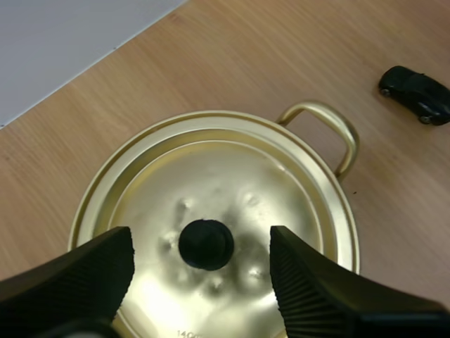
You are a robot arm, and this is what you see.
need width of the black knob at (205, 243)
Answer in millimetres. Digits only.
31
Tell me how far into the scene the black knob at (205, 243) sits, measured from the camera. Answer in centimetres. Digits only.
13.9
